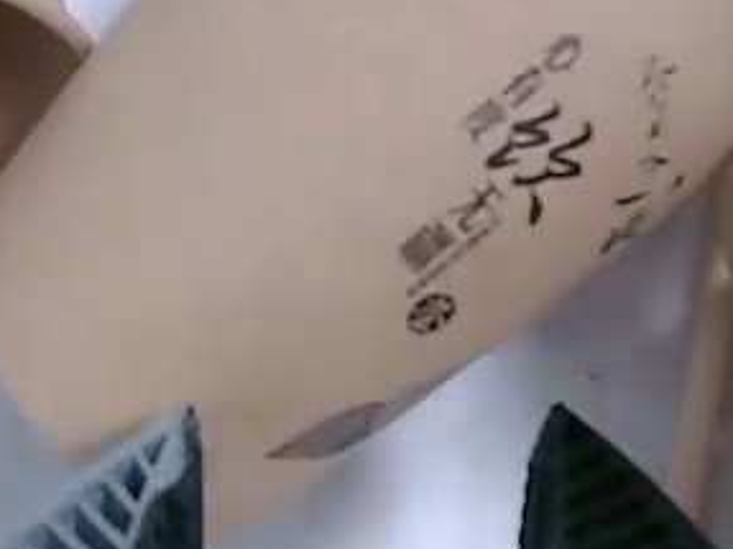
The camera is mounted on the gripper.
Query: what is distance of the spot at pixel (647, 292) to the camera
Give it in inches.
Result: 6.6 inches
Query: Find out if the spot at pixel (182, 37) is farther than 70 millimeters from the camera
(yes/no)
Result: Yes
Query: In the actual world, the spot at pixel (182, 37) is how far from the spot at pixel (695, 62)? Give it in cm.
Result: 5.2 centimeters
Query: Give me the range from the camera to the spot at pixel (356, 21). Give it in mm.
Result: 112 millimeters
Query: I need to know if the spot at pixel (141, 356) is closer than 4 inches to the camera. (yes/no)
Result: No
